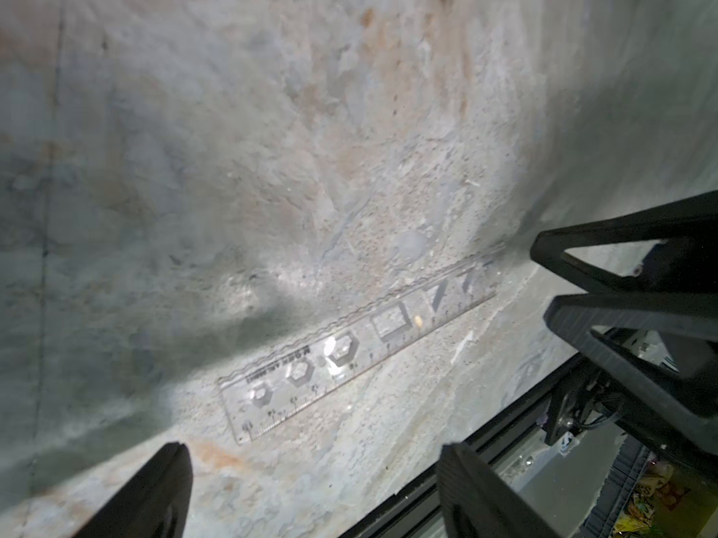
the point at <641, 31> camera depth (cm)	20.9
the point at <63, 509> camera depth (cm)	8.6
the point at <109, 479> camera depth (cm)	9.1
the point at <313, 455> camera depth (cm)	14.8
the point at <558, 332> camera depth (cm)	17.0
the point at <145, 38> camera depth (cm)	6.8
